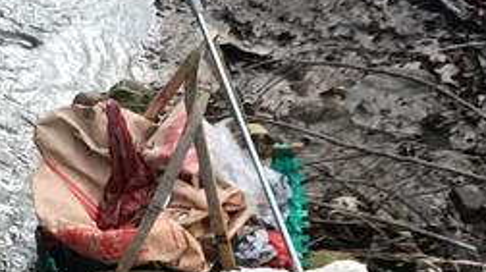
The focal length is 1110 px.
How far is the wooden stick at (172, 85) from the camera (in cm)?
528.3
